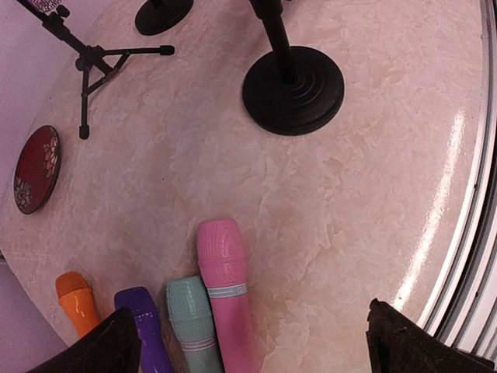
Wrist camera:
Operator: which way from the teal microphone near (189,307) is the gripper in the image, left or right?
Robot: right
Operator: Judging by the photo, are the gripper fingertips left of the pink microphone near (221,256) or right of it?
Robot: right
